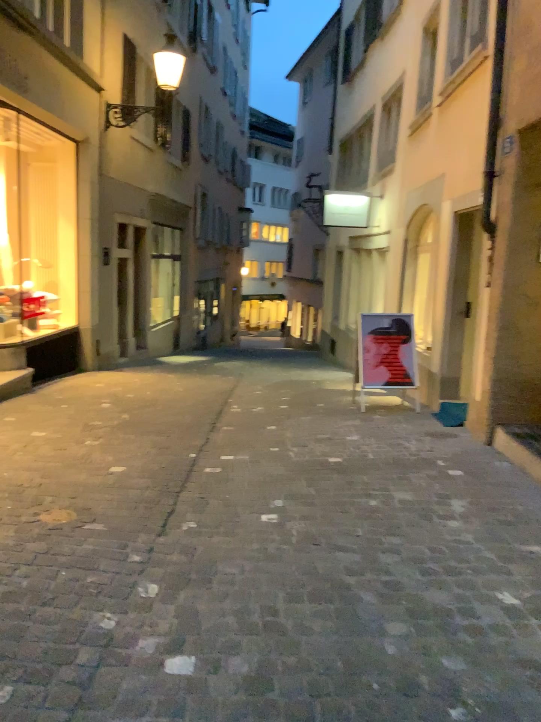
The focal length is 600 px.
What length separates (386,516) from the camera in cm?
348

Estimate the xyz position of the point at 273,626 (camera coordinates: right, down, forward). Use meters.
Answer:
(0.02, 1.06, 2.32)

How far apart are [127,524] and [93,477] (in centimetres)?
84

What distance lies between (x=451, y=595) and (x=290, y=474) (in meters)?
1.78

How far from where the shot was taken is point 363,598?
2.56 meters

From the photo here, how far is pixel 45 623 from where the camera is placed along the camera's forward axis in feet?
7.46

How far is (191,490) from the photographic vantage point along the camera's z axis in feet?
12.5

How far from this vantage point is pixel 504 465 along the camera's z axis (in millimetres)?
4426

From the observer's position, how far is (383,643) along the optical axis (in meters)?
2.24

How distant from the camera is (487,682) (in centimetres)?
203

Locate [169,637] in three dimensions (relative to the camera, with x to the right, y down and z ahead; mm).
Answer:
(-375, 1060, 2229)

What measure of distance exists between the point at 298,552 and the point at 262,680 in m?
1.00

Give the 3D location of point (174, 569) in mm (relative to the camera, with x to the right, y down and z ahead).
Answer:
(-436, 997, 2750)

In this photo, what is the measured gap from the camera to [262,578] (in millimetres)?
2703

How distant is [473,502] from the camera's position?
372 cm

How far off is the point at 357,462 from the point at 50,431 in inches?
99.0
